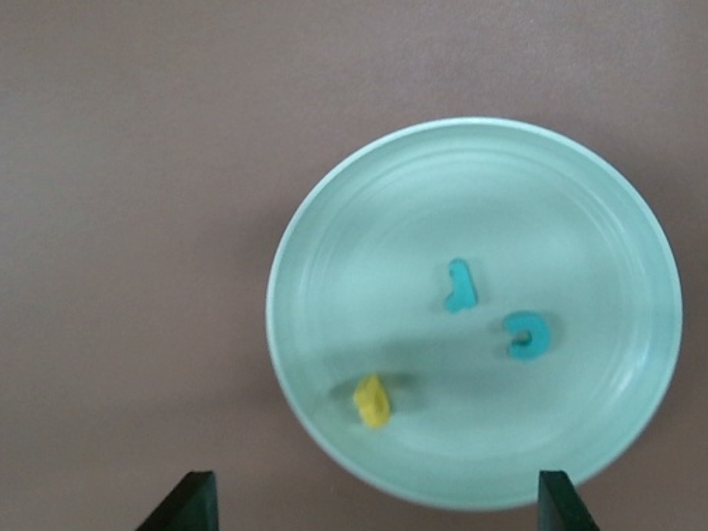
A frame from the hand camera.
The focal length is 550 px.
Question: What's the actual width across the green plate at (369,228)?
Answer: 194 mm, roughly.

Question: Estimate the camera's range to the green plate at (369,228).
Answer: Close to 265 mm.

